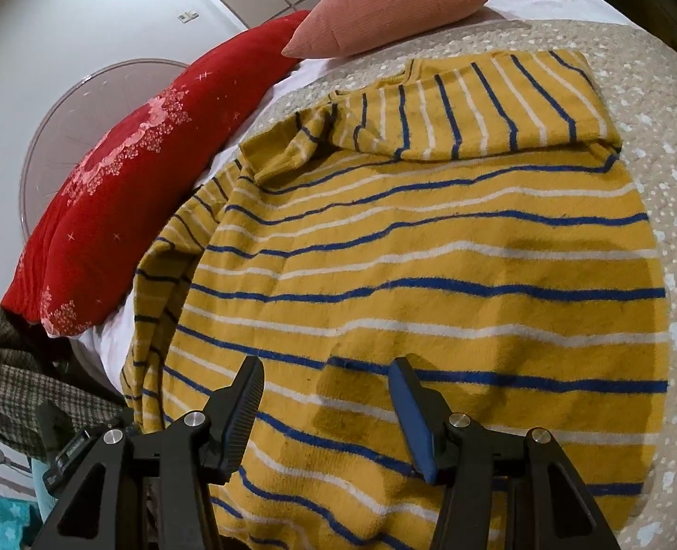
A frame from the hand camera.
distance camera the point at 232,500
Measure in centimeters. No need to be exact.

Approximately 12 centimeters.

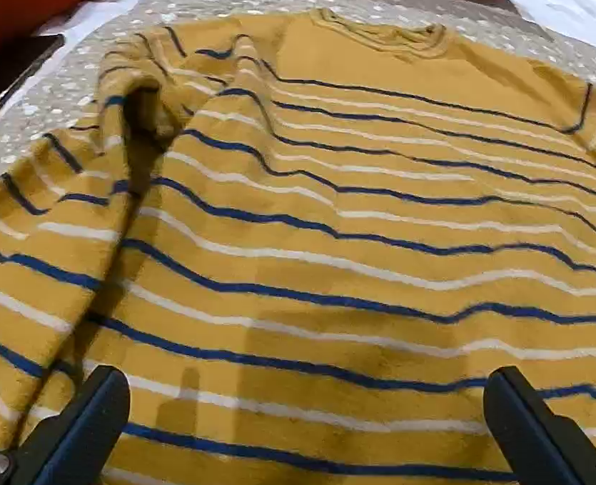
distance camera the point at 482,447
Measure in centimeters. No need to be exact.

Approximately 15 centimeters.

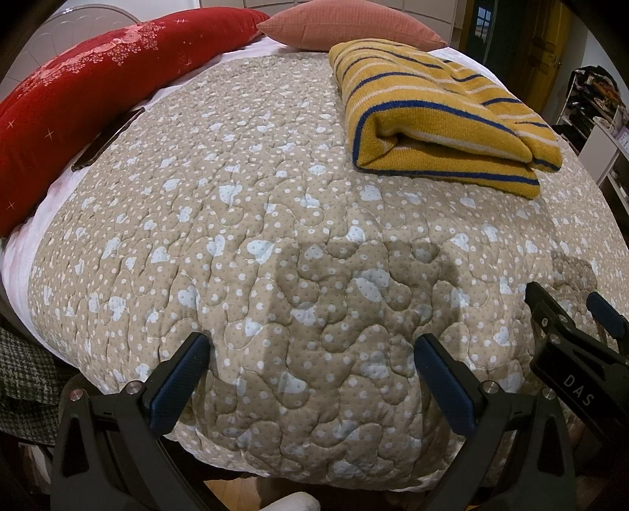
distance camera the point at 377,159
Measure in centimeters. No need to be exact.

Approximately 14 centimeters.

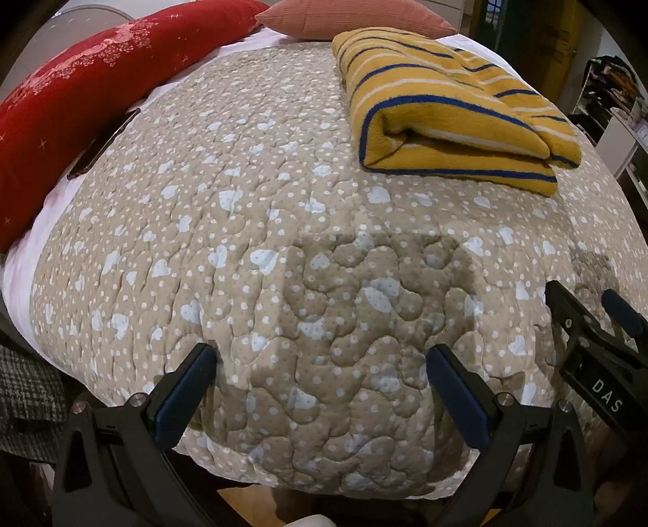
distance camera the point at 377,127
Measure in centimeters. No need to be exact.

Approximately 11 centimeters.

